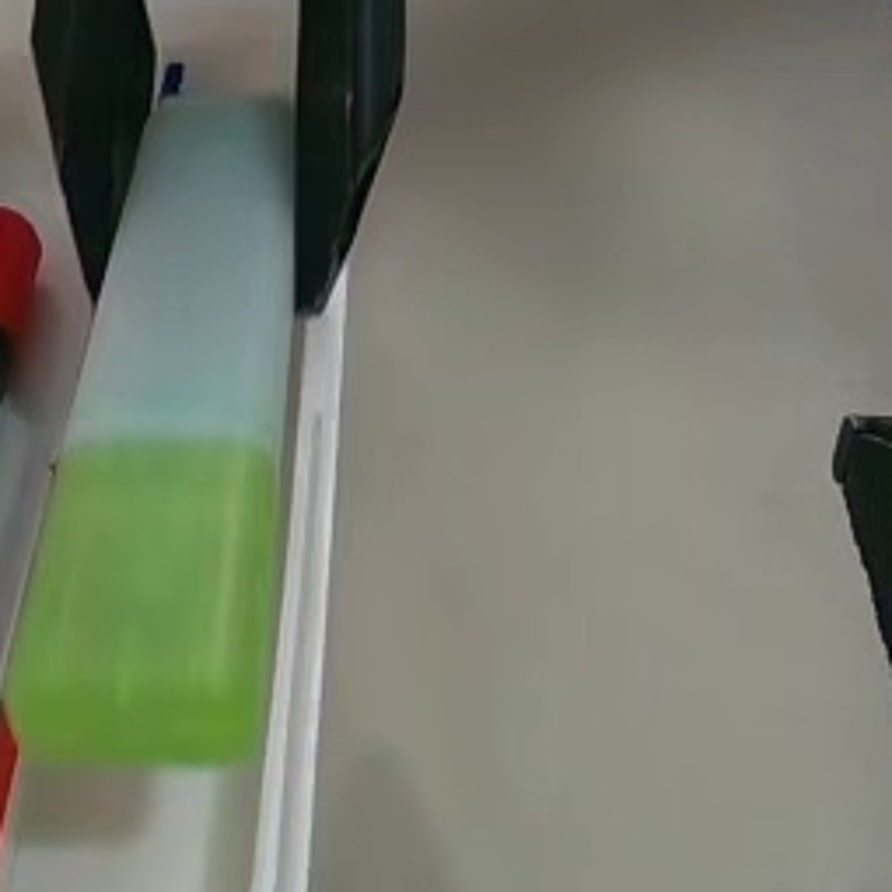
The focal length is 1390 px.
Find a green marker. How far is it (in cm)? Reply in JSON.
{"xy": [148, 610], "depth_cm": 14.4}
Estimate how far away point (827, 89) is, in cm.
28.3
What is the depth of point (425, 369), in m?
0.226
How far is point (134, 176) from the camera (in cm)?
20.5
